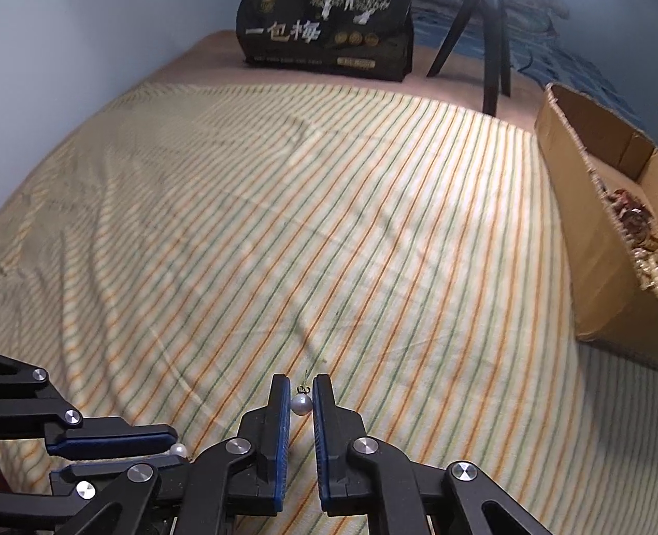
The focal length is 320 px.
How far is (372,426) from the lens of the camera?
12.7 cm

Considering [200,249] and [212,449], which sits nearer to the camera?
[212,449]

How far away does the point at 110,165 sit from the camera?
26.5 centimetres

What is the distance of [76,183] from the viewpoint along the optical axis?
258mm

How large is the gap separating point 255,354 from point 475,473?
0.116 metres

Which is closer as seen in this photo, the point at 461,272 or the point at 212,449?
the point at 212,449

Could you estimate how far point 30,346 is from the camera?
0.153m

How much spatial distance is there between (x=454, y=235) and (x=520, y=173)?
110 millimetres

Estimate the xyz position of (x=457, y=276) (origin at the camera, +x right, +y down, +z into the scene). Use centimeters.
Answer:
(7.3, 0.4, 17.0)

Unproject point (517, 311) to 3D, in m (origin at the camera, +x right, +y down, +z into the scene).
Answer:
(0.106, 0.021, 0.155)

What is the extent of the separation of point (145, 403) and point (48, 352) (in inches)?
3.99

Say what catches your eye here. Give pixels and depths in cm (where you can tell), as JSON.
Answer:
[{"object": "tripod", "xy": [489, 25]}, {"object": "earring", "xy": [300, 404], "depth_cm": 10.8}]

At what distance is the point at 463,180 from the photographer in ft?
0.718

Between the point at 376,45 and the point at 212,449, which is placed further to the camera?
the point at 376,45

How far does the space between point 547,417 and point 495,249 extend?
0.104 meters

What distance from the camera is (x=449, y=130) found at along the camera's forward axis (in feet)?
0.853

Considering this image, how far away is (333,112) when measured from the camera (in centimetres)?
28.1

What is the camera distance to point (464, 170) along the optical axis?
226mm
